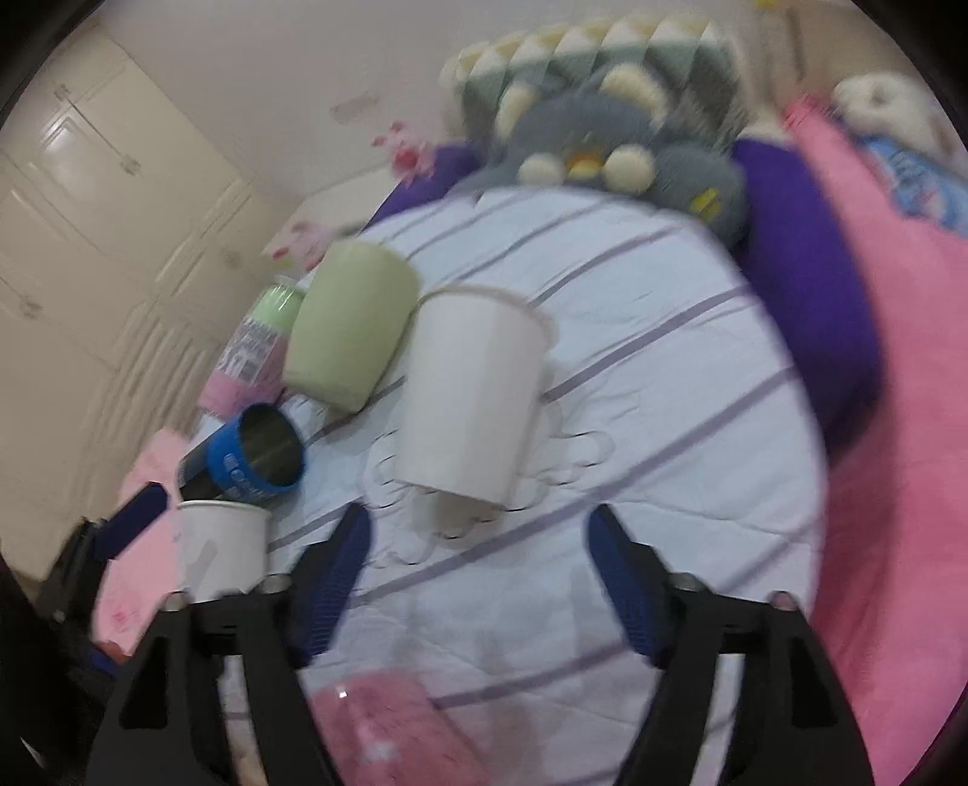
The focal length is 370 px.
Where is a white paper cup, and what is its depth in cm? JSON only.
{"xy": [478, 347], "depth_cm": 14.9}
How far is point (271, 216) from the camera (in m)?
1.569
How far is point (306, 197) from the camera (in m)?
1.433
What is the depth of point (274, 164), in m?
1.241
